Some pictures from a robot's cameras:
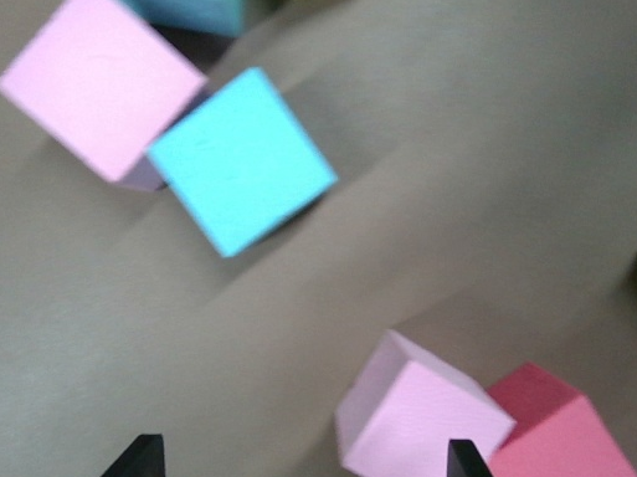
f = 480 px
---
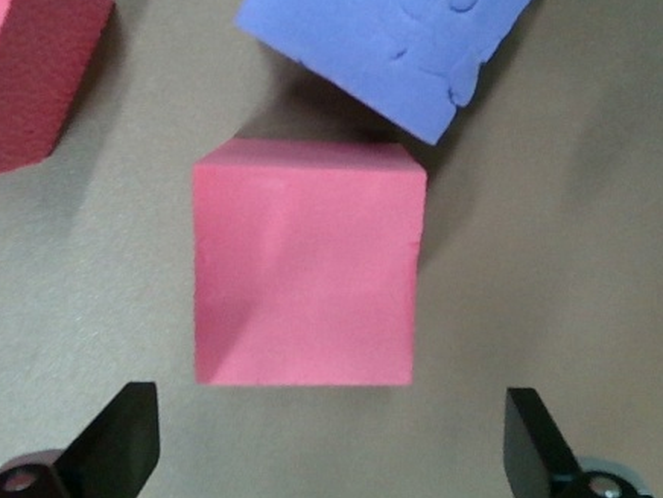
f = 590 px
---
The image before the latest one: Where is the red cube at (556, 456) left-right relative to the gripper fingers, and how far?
11.7 cm right
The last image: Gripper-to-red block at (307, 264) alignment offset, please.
0.6 cm left, 4.5 cm up
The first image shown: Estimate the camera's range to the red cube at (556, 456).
23.1 cm
